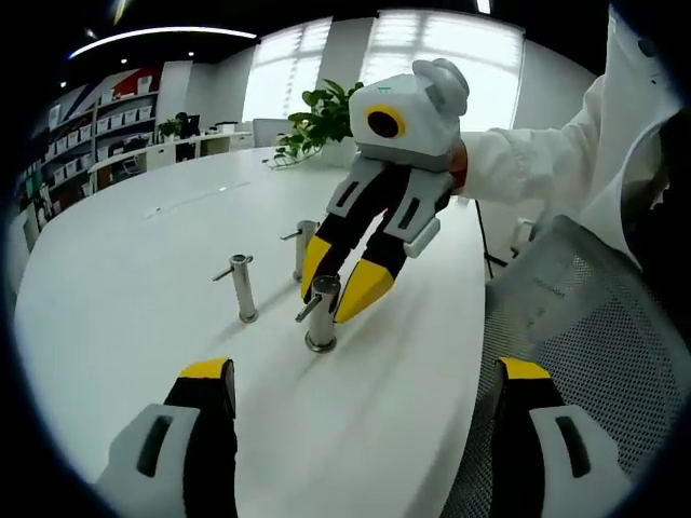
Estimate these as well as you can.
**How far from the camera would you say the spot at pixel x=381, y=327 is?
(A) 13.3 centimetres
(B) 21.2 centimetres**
B

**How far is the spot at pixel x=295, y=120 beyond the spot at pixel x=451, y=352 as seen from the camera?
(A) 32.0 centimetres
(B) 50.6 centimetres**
B

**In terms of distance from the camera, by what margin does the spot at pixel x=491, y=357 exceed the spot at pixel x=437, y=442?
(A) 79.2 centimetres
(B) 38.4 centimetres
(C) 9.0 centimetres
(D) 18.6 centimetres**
C

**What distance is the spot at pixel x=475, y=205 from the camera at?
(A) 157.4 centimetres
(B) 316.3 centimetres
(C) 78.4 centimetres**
C

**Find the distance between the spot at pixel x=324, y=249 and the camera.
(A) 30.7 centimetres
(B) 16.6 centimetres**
B

